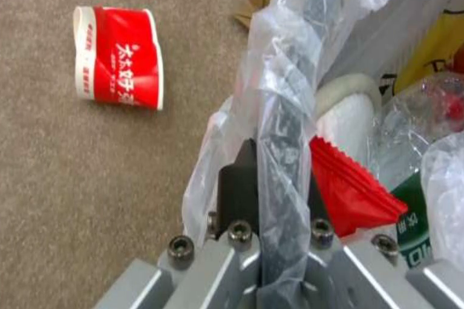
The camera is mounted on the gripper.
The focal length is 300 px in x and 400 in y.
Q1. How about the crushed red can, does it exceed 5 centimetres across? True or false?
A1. true

